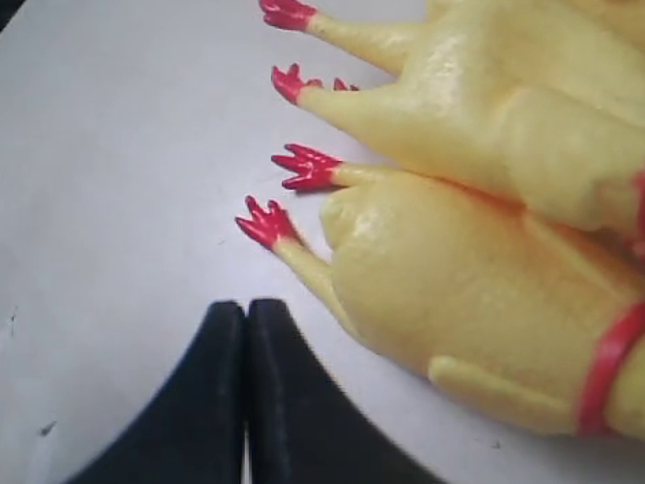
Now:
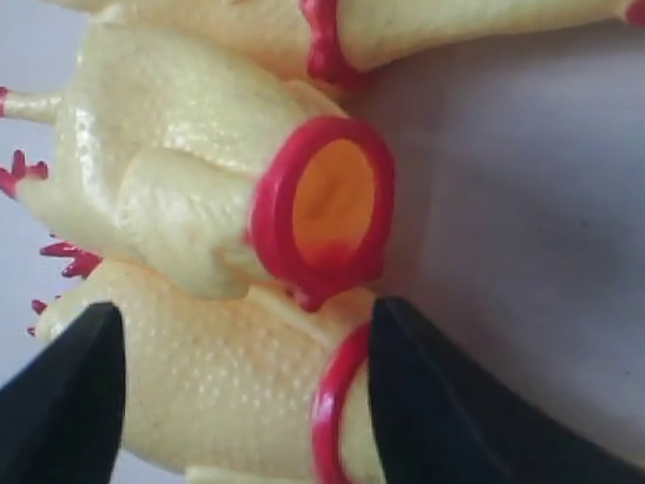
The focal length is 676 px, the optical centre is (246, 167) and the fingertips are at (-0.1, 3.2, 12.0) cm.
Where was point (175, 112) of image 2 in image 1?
[566, 65]
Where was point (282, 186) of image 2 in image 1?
out of view
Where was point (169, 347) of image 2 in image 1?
[462, 256]
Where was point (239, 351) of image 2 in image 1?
[534, 280]
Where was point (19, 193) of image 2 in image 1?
[301, 98]
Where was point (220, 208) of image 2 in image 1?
[621, 149]
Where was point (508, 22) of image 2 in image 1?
out of view
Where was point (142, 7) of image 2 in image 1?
out of view
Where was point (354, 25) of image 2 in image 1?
out of view
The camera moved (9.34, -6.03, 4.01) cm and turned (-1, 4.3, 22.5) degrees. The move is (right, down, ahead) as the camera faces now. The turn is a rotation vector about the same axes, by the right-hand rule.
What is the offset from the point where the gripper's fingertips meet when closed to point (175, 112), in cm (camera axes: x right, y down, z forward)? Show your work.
Same point in image 1: (566, 65)
Lens distortion: small
Corrected for the turn = (566, 65) rotated by (1, -4.3, -22.5) degrees = (445, -46)
Parallax in x = 445 − 175 = 270 px
Pixels from centre = 445 − 246 = 199 px
Depth = (focal length × move right − pixels from centre × move ahead) ÷ parallax = (676 × 9.34 − 199 × 4.01) ÷ 270 = (6313.84 − 797.99) ÷ 270 = 5515.85 ÷ 270 = 20.4 cm
Right of the camera = (x − centre x) × depth ÷ focal length = (175 − 246) × 20.4 ÷ 676 = -2.1 cm
Down from the camera = (y − centre y) × depth ÷ focal length = (112 − 167) × 20.4 ÷ 676 = -1.7 cm
Offset = (right, down, depth) − fingertips = (-2.1, -1.7, 20.4) − (-0.1, 3.2, 12.0) = (-2.0, -4.9, 8.4) cm
Would closing now pinch that exact spot? no
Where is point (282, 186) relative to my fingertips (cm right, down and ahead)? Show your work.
Same point in image 1: out of view, so can't triangulate
Estimated depth ≈ 17.0 cm
Right of the camera = (x − centre x) × depth ÷ focal length = (282 − 246) × 17.0 ÷ 676 = 0.9 cm
Down from the camera = (y − centre y) × depth ÷ focal length = (186 − 167) × 17.0 ÷ 676 = 0.5 cm
Offset = (right, down, depth) − fingertips = (0.9, 0.5, 17.0) − (-0.1, 3.2, 12.0) = (1.0, -2.7, 5.0) cm
Would closing now pinch that exact spot? no
